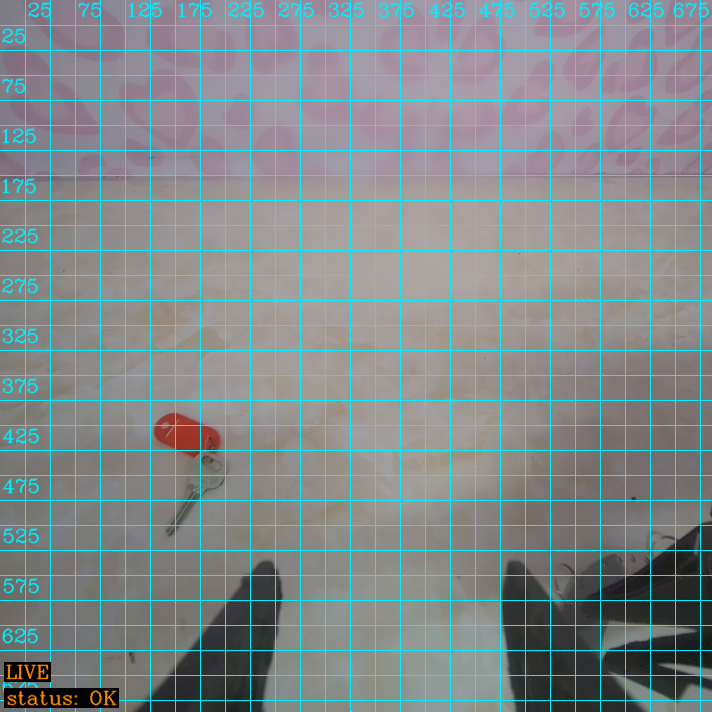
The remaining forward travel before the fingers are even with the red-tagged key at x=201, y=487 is 144 mm.
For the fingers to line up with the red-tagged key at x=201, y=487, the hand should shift 122 mm to the left.
